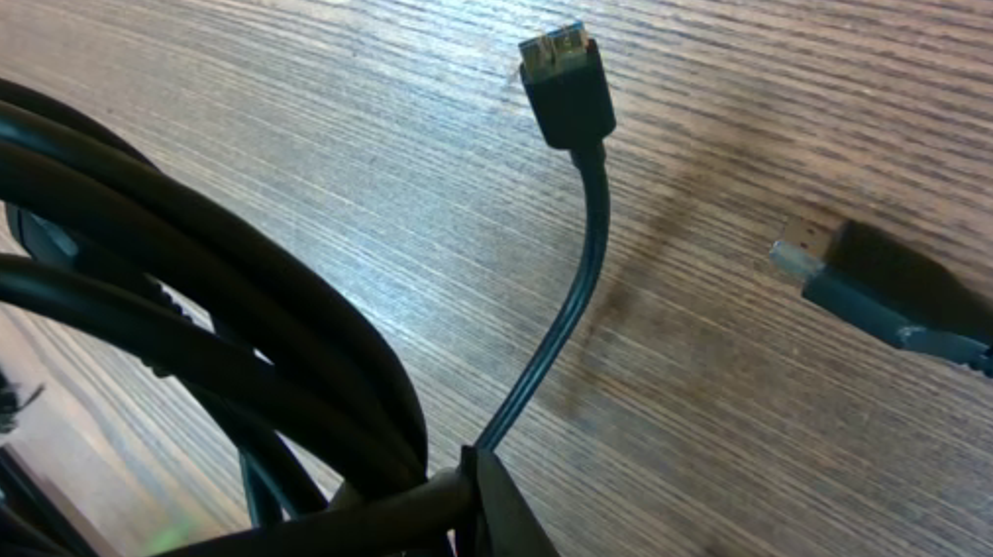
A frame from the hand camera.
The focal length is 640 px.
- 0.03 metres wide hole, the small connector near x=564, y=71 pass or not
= yes
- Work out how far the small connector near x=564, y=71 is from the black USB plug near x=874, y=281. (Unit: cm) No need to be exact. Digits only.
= 8
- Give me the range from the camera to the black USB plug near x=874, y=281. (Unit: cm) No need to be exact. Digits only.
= 13
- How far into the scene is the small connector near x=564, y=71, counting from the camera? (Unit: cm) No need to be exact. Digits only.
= 12
